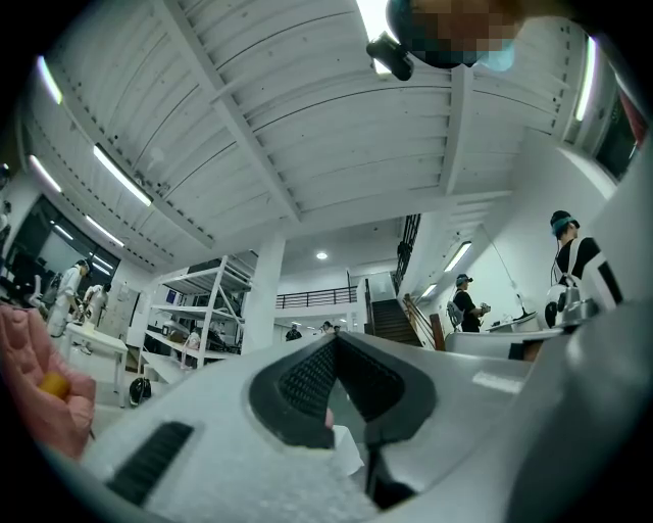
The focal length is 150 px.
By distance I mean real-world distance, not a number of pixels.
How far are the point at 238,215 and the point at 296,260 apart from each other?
5.86m

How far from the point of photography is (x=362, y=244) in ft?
24.09

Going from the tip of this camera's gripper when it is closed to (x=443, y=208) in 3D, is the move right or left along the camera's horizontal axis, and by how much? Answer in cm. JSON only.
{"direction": "right", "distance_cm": 153.7}

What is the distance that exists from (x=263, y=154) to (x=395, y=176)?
5.031 ft

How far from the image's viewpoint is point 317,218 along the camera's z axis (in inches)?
81.94

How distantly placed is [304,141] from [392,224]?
18.691 feet

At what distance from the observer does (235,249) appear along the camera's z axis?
2.48 meters

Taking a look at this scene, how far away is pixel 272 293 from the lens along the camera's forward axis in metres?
1.80

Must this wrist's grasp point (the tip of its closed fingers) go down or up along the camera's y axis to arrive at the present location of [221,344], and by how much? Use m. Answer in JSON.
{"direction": "down", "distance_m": 1.041}

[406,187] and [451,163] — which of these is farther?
[406,187]

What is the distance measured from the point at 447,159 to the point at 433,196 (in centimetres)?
50.2

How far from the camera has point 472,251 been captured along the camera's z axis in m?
3.11

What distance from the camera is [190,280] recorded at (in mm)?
1691

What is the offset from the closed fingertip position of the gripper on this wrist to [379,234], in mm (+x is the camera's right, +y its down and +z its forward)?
(2186, -1168, 6671)

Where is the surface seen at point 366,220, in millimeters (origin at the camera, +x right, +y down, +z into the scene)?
(479, -516, 1983)

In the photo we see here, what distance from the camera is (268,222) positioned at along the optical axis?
2.34m

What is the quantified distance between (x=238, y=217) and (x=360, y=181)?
1910 millimetres

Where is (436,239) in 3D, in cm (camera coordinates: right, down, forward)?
(191.2, -35.2, 247.3)

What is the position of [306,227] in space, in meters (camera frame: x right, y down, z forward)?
(-0.336, -0.443, 2.110)

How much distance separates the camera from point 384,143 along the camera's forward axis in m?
1.36

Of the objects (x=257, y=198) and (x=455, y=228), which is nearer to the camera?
(x=257, y=198)

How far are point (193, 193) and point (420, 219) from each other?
379.2 cm

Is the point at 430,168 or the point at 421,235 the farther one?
the point at 421,235

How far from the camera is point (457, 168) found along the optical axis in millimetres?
1306

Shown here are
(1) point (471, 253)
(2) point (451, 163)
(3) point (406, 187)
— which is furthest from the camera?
(1) point (471, 253)

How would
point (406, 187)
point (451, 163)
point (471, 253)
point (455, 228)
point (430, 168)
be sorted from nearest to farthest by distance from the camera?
point (451, 163) < point (430, 168) < point (406, 187) < point (455, 228) < point (471, 253)

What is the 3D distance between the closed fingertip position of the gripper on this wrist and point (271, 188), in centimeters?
183.6
